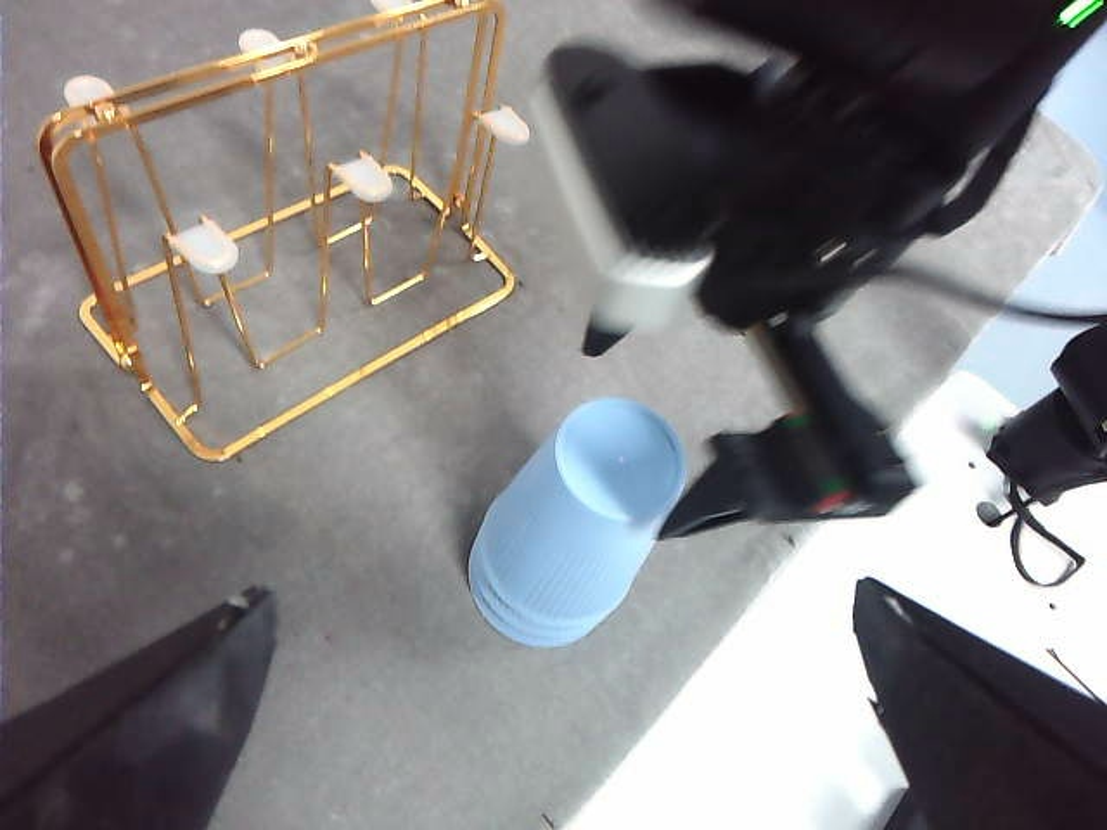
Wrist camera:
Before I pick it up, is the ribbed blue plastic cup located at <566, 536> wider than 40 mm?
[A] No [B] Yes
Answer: [B]
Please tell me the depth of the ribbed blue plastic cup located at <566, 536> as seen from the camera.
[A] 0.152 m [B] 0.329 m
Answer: [B]
